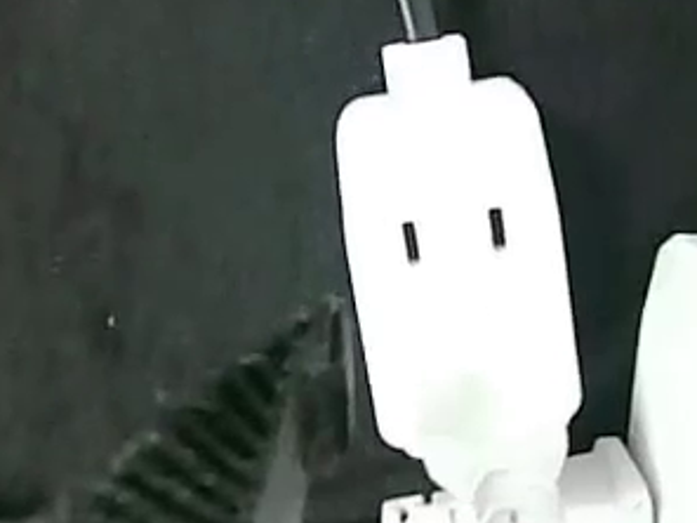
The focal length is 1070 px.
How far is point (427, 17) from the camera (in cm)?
15.1
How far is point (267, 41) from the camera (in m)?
0.159
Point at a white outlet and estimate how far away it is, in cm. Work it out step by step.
Pixel: (455, 267)
Edges: (423, 41), (489, 472)
Size in the image = √((489 - 423)² + (472 - 41)²) = 436 px
Real size ≈ 5.8 cm
Distance from the camera = focal length × real size / size in the image = 1070 × 5.8 / 436 = 14.2 cm
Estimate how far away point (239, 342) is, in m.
0.166
